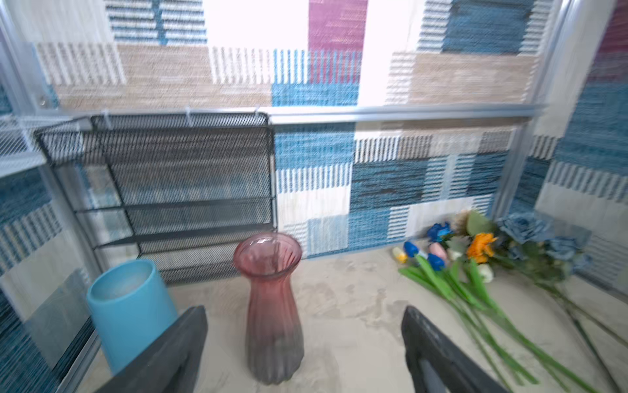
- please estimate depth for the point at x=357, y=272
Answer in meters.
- The depth is 0.591m.
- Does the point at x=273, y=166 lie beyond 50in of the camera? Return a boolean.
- False
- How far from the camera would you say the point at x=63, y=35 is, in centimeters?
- Around 37.6cm.
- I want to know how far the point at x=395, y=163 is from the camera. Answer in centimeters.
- The depth is 64.3cm.
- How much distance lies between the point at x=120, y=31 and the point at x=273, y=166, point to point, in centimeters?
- Around 36.4cm.
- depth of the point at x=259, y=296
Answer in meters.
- Approximately 0.316m.
